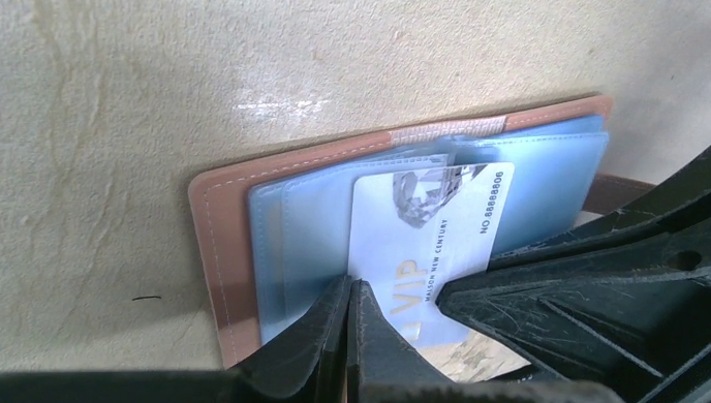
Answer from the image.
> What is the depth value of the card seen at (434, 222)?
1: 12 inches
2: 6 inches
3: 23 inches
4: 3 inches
2
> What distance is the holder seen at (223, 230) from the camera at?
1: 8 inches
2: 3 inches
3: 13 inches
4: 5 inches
4
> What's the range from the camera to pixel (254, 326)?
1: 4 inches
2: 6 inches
2
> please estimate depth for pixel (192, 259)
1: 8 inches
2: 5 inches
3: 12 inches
2
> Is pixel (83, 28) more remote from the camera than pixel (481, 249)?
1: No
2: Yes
1
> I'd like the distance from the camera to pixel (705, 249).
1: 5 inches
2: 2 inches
1
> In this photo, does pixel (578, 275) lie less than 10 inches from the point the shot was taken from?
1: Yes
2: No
1
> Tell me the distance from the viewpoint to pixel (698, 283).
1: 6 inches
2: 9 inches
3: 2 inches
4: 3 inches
1
